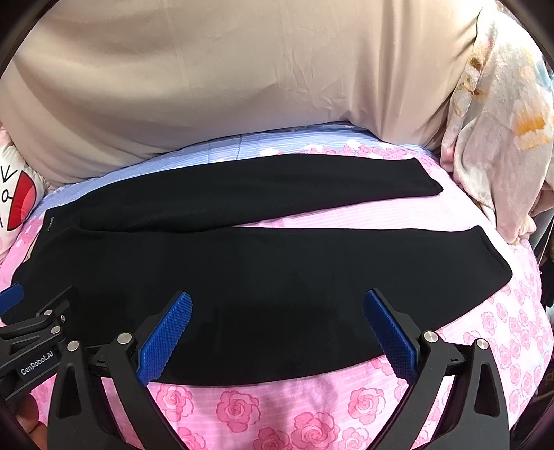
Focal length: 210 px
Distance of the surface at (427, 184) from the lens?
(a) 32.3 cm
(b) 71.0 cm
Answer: a
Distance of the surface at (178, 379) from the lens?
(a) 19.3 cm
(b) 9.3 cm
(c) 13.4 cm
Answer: c
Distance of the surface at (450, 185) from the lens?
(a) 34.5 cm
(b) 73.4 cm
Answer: a
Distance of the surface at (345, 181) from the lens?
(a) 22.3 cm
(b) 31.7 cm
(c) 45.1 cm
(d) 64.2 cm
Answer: b
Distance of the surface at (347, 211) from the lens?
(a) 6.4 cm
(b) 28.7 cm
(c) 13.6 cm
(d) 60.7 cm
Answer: b
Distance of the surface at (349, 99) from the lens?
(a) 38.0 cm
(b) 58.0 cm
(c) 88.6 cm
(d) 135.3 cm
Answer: a
